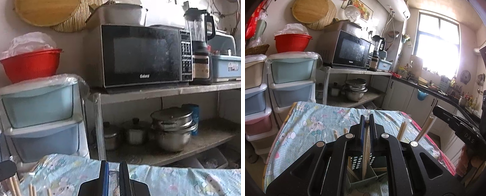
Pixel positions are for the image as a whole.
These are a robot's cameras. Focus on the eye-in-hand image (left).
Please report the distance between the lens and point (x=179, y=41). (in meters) The camera is 0.851m from point (x=179, y=41).
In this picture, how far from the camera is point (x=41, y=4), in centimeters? Depth: 86.9cm.
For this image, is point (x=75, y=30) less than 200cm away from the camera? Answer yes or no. Yes
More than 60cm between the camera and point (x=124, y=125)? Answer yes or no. Yes
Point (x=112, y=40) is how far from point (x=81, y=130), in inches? About 15.8in.
